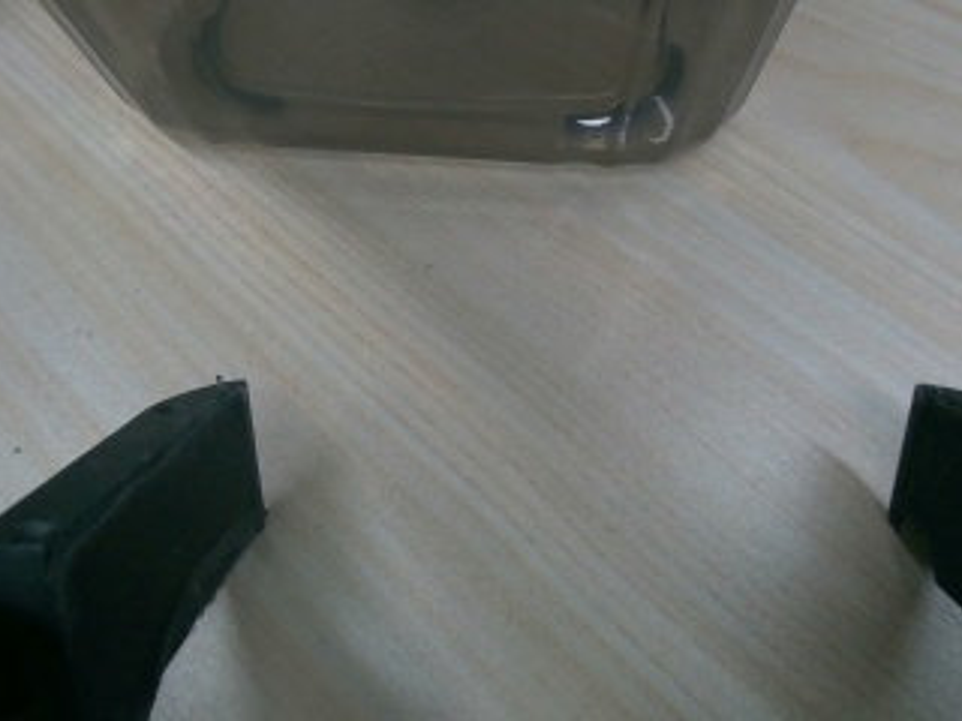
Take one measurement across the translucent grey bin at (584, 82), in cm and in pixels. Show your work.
True size ≈ 13.6 cm
Opposite edges: (115, 82), (753, 82)
Size in pixels = 753 - 115 = 638 px
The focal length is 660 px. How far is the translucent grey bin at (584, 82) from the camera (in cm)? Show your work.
Distance from the camera = focal length * true size / size in pixels = 660 * 13.6 / 638 = 14.1 cm
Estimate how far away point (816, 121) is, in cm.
13.4
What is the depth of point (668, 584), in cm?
9.4
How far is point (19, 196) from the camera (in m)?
0.126
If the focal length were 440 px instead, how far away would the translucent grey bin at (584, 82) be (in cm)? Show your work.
Distance from the camera = focal length * true size / size in pixels = 440 * 13.6 / 638 = 9.4 cm
